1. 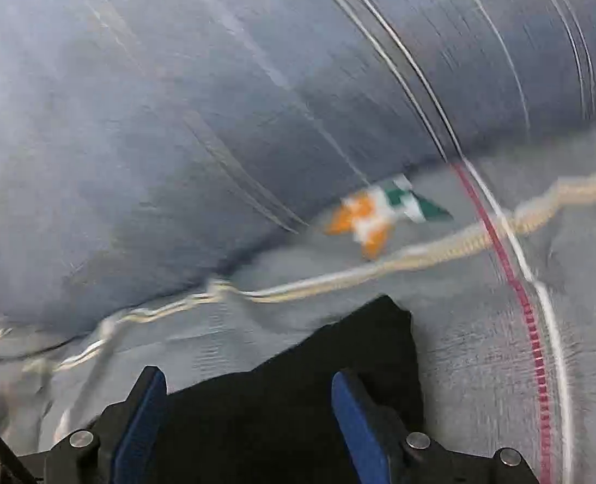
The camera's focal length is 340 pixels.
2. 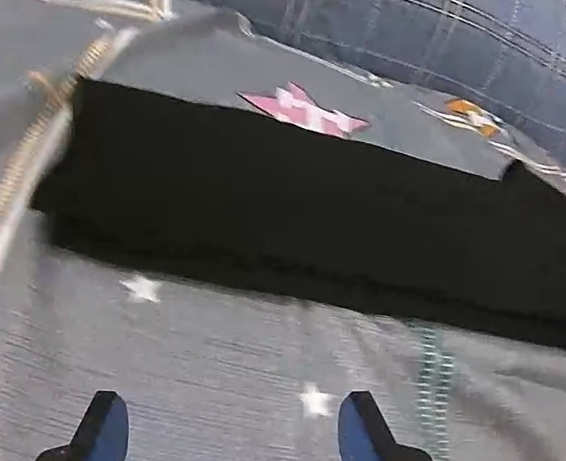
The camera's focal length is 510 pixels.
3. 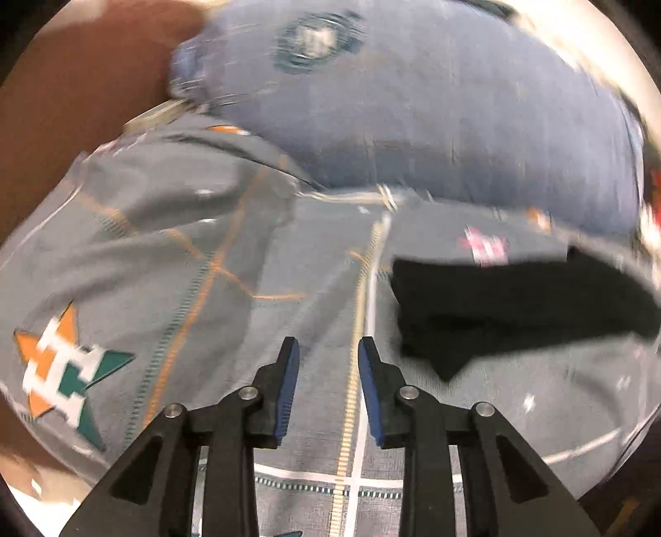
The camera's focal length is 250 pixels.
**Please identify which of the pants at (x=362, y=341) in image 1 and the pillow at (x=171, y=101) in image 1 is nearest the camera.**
the pants

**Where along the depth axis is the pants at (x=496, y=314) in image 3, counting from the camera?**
around 19.7 cm

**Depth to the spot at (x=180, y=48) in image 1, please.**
around 21.1 cm

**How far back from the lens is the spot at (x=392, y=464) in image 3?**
around 14.3 cm

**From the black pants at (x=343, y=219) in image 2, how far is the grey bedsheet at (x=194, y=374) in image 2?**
around 11.7 cm

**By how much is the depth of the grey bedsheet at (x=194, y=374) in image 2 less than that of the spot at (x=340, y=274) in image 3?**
4.3 cm

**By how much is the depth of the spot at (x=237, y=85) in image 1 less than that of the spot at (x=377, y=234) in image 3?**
7.9 cm

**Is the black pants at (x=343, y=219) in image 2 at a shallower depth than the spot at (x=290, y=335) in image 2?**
no

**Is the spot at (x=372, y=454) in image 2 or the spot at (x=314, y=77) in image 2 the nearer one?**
the spot at (x=372, y=454) in image 2

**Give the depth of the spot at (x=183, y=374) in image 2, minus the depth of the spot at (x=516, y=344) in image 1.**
7.5 cm

